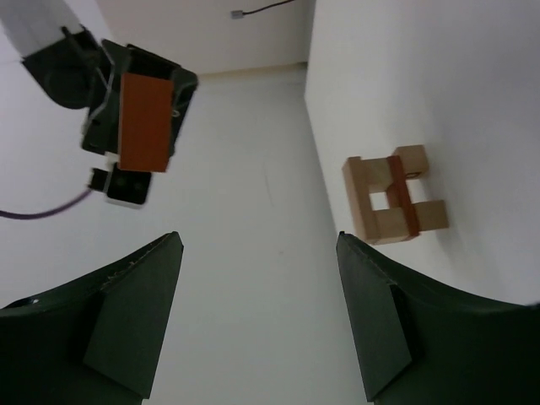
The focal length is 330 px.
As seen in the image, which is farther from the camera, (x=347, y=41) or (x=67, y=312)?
(x=347, y=41)

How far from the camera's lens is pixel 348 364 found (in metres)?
0.74

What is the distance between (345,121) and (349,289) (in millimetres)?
484

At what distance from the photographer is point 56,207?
2.982 ft

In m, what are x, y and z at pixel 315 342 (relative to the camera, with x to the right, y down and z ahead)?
(0.097, 0.324, 0.761)

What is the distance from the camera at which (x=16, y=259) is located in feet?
2.78

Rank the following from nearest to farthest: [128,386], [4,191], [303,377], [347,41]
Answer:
[128,386]
[347,41]
[303,377]
[4,191]

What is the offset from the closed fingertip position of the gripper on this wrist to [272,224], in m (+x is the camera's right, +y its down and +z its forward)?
(0.004, 0.041, 0.751)

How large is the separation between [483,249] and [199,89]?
3.424 ft

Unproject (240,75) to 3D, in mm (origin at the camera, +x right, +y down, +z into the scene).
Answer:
(-113, -445, 1153)

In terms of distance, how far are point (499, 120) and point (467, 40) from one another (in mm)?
74

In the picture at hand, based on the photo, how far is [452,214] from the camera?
0.30 m

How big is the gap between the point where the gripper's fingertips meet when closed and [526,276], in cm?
20.2

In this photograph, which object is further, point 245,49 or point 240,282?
point 245,49

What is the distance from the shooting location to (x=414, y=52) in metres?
0.34

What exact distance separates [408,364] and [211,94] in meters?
1.14

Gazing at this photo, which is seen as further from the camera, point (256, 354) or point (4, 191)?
point (4, 191)

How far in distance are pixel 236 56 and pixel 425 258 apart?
0.95m

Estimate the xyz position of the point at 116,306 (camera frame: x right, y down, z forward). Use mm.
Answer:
(-43, 28, 90)

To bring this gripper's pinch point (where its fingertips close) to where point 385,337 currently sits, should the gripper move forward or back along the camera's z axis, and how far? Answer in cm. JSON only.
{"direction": "back", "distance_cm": 5.8}

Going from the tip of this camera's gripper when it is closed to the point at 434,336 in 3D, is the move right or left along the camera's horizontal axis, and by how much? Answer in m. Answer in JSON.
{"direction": "right", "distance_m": 0.038}

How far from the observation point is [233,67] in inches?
44.29

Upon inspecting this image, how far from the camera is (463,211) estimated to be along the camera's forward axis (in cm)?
28.8

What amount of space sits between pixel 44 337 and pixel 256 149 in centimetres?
97.1

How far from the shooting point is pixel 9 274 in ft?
2.72

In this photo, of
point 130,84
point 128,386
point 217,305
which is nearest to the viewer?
point 128,386

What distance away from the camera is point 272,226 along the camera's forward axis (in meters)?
0.90
